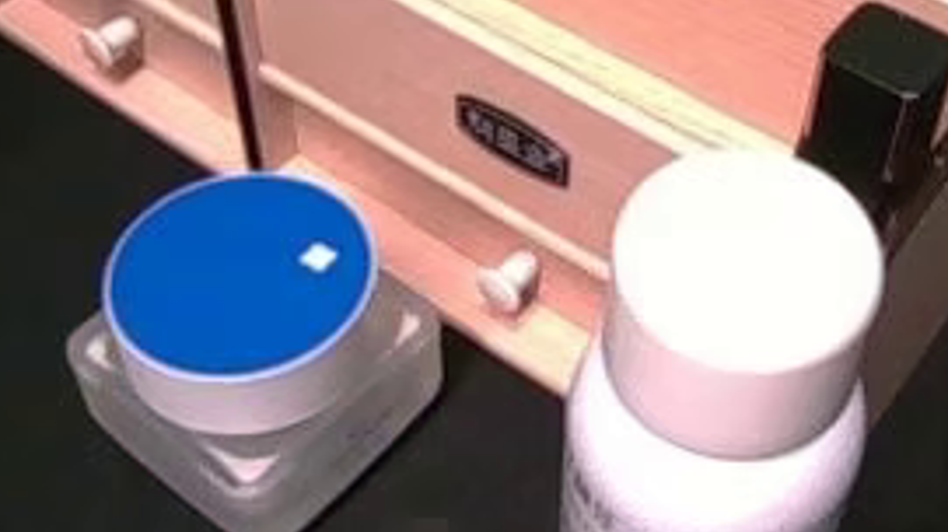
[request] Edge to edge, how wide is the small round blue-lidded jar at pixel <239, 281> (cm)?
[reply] Around 5.2 centimetres.
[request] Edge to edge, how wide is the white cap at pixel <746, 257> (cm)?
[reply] Around 3.2 centimetres.
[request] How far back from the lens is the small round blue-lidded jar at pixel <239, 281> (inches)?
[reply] Around 10.9 inches.
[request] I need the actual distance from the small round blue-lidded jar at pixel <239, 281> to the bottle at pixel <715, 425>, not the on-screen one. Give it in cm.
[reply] Around 13.6 centimetres.
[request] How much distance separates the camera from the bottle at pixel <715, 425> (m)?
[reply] Around 0.176 metres.
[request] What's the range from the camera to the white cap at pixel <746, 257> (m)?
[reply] Around 0.176 metres.
